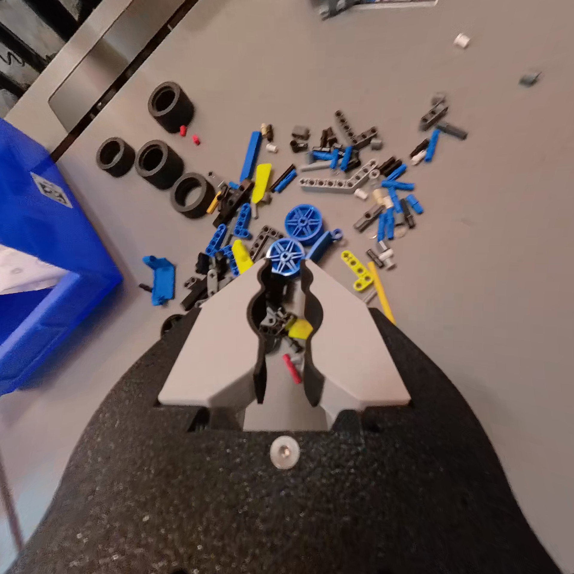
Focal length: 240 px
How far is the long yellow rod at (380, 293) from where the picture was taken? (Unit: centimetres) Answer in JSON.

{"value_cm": 18}

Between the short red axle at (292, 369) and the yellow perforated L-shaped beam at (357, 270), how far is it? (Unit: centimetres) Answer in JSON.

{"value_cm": 9}

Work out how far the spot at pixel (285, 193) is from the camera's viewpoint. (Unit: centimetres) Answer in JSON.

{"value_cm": 22}

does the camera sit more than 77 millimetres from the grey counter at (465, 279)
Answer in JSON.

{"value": true}

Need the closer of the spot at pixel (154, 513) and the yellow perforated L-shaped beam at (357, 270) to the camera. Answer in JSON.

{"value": "spot at pixel (154, 513)"}

